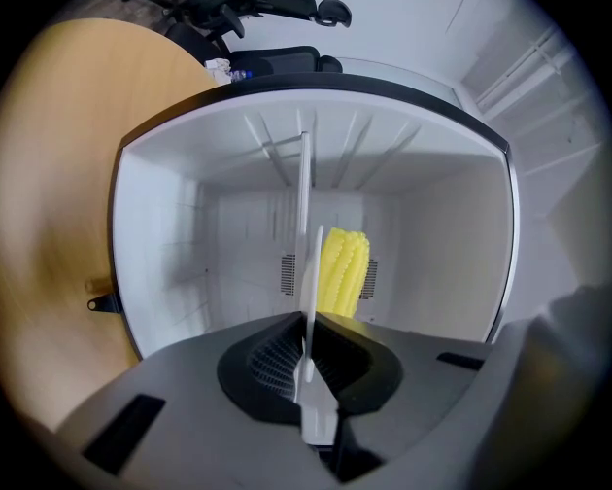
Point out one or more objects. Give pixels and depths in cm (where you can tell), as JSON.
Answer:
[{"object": "plate", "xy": [307, 249]}, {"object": "corn", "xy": [344, 272], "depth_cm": 11.6}]

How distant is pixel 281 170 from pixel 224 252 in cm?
20.4

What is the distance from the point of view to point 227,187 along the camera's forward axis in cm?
23.4

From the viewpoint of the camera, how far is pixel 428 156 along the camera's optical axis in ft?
0.328

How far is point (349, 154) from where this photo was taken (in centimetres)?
12.6

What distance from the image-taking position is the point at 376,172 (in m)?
0.158

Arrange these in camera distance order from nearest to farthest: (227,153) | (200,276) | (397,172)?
(227,153) < (397,172) < (200,276)

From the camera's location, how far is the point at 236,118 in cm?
8.0

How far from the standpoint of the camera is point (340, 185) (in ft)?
0.726

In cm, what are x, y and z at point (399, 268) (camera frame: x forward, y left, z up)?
(25.3, -18.0, -4.6)

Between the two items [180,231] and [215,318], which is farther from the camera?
[215,318]

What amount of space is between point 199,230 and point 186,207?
0.051m

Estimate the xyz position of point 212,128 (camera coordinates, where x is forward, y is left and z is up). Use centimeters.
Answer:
(8.7, 7.5, 9.3)

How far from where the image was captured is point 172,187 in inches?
6.20

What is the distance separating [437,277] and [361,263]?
5.44 inches

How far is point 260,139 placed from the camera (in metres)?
0.109

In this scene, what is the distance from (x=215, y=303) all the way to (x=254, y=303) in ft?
0.294

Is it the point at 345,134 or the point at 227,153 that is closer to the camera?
the point at 345,134
